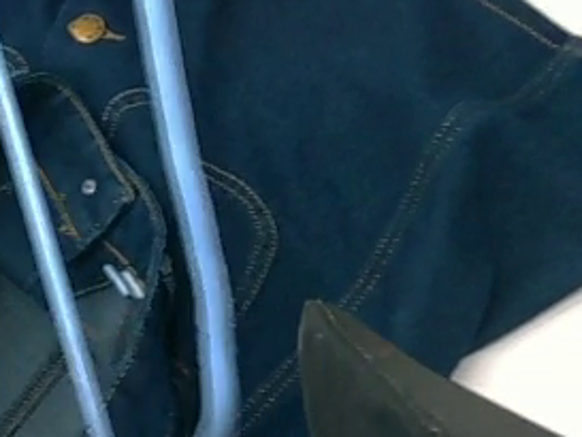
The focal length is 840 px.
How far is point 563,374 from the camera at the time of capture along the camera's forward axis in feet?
1.304

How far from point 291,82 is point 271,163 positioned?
47mm

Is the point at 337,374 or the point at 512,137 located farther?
the point at 512,137

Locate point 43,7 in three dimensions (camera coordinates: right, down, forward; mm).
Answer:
(-135, -115, 440)

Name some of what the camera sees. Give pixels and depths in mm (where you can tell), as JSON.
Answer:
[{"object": "skirt", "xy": [378, 99], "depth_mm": 421}, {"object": "hanger", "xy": [20, 141]}]

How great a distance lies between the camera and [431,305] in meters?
0.368

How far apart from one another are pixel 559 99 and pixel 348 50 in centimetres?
10.4

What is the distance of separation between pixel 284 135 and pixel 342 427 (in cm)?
31.8

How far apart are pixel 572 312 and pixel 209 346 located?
16.7 cm

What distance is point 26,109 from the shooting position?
40.5cm

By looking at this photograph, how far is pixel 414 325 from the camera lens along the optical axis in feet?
1.195

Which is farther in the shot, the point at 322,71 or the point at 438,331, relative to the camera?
the point at 322,71

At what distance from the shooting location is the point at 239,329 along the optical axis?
0.400 metres

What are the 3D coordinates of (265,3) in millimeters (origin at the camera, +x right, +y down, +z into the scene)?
(-15, -118, 459)

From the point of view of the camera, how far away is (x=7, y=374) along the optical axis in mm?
395

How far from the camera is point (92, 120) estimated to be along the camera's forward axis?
40.8 cm

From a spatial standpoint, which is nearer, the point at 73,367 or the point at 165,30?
the point at 73,367

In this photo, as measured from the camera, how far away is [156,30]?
17.00 inches
